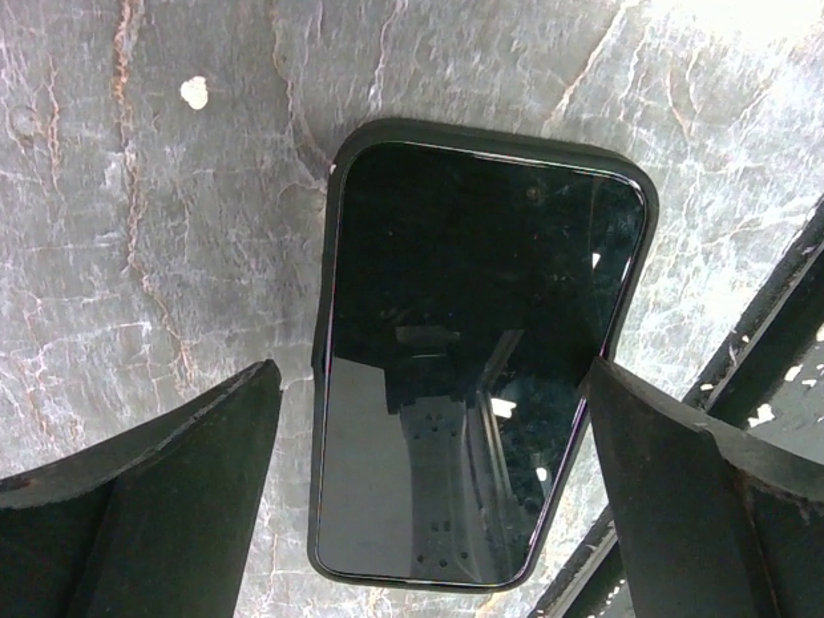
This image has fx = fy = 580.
Prompt: I need to center on the phone. Shift left or right? Answer in a sentence.
Response: To line up with the phone, the gripper must shift right.

Prompt: How far should I advance the hand so its fingertips are level with the phone? Answer in a sentence.
Response: The along-axis distance from the fingertips to the phone works out to 17 millimeters.

